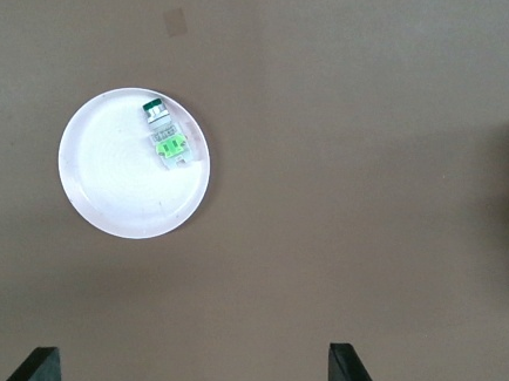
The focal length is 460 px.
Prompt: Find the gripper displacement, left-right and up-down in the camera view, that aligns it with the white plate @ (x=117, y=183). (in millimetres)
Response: left by 127; up by 26

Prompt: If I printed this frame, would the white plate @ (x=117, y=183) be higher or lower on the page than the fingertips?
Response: higher

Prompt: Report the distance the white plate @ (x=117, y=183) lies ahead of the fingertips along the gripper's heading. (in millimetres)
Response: 409

